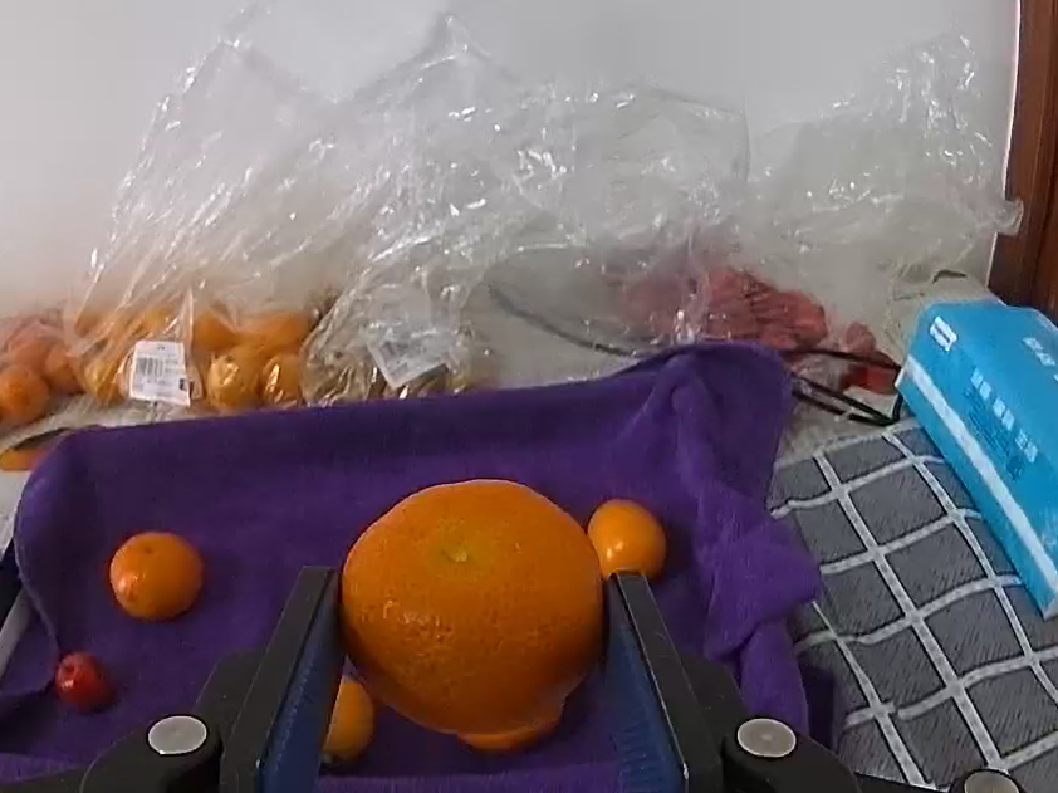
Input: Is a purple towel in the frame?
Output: Yes
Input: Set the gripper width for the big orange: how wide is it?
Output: Roughly 39 mm
